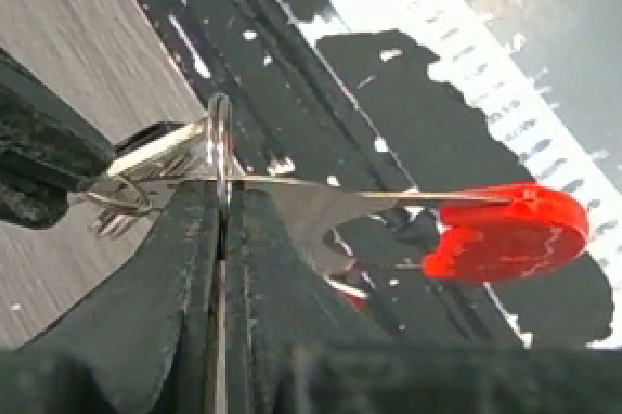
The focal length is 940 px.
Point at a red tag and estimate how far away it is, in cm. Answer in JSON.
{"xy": [512, 239], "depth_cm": 17.6}
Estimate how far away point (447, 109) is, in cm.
42.1
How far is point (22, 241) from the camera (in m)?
0.459
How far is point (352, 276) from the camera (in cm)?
41.2
